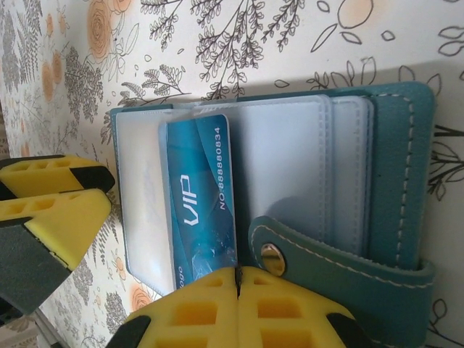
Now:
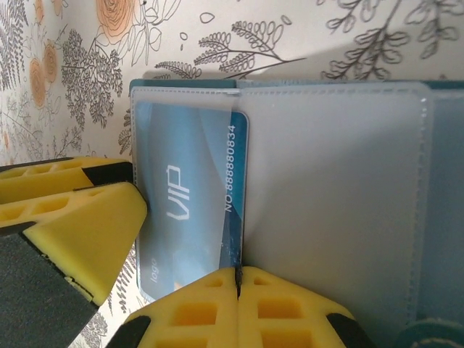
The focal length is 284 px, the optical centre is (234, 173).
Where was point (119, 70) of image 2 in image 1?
[101, 83]
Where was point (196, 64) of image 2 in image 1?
[142, 87]
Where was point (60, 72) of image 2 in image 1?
[63, 76]
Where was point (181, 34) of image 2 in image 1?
[135, 66]
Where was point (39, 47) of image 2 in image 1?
[49, 54]
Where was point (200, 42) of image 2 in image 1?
[144, 73]
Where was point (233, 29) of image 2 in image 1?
[160, 68]
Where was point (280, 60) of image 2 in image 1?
[181, 92]
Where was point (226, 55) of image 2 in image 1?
[157, 84]
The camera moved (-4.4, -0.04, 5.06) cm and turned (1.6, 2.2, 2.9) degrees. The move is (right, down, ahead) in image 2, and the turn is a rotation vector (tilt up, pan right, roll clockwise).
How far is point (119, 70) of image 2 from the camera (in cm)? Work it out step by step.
Same point in image 1: (101, 83)
Lens distortion: small
Without the rotation = (101, 83) rotated by (-1.6, -2.2, -2.9) degrees = (84, 97)
Shift in x = 84 − 119 = -35 px
Pixels from centre = 84 − 234 = -150 px
Depth = (focal length × move right − pixels from centre × move ahead) / shift = (284 × (-4.4) − (-150) × 5.06) / (-35) = (-1249.6 − (-759)) / (-35) = -490.6 / (-35) = 14.0 cm
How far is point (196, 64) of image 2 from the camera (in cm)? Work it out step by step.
Same point in image 1: (142, 87)
Lens distortion: small
Without the rotation = (142, 87) rotated by (-1.6, -2.2, -2.9) degrees = (126, 100)
Shift in x = 126 − 196 = -70 px
Pixels from centre = 126 − 234 = -108 px
Depth = (focal length × move right − pixels from centre × move ahead) / shift = (284 × (-4.4) − (-108) × 5.06) / (-70) = (-1249.6 − (-546.48)) / (-70) = -703.12 / (-70) = 10.0 cm
